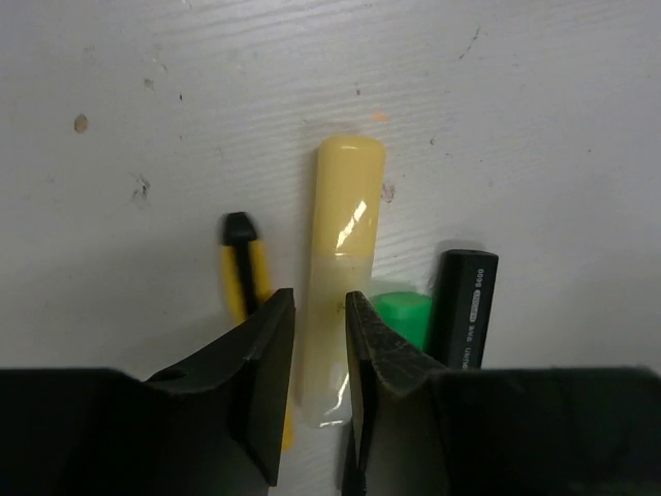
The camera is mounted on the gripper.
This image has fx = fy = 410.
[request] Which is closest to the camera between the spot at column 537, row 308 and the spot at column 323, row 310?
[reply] I'd say the spot at column 323, row 310.
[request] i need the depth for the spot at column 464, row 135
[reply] 0.163 metres.
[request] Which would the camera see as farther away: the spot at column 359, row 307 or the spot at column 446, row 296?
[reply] The spot at column 446, row 296 sits farther back.
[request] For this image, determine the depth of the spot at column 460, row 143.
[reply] The depth is 0.163 metres.
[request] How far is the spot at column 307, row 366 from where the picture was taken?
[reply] 0.166 metres.
